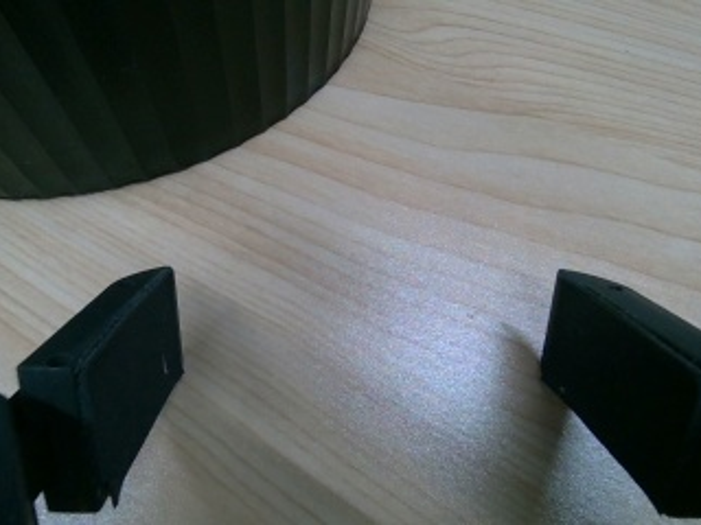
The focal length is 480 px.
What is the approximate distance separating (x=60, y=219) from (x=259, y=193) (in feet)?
0.17

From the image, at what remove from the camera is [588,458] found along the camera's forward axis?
0.314ft

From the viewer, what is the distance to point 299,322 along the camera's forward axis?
0.346 feet

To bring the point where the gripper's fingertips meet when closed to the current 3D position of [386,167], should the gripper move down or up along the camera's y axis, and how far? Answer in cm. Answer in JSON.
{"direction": "up", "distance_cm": 3.2}

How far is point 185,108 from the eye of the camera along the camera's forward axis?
0.353 ft

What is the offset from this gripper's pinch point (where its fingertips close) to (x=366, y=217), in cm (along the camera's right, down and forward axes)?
(0.2, -1.8, 0.8)

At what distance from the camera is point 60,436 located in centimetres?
5.7

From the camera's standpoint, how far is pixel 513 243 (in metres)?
0.12

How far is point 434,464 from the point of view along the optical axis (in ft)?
0.30

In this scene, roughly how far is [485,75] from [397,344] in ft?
0.30

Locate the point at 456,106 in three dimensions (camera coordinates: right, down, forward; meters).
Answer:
(0.031, -0.046, 0.142)

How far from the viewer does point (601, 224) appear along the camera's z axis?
0.12 m

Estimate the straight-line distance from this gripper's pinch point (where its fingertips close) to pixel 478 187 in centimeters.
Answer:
4.4

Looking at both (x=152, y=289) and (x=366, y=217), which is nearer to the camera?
(x=152, y=289)

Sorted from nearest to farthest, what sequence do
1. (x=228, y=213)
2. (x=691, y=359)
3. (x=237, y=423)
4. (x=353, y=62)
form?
1. (x=691, y=359)
2. (x=237, y=423)
3. (x=228, y=213)
4. (x=353, y=62)

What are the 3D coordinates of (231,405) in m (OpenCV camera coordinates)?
(-0.024, 0.029, 0.096)

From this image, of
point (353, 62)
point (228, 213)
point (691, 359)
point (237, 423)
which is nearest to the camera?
point (691, 359)

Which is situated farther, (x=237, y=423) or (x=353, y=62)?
(x=353, y=62)

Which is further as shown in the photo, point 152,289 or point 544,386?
point 544,386

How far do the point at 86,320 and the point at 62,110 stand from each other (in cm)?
5.5

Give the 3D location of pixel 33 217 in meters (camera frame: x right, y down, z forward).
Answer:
(-0.080, -0.011, 0.115)

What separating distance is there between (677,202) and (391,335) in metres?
0.09

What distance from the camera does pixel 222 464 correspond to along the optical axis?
0.296ft

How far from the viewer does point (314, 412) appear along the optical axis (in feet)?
0.32

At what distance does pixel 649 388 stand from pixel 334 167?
0.09 meters

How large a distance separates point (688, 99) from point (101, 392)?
17.3 centimetres

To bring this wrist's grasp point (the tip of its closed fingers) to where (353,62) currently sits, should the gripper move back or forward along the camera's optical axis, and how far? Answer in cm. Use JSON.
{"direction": "forward", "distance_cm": 3.6}
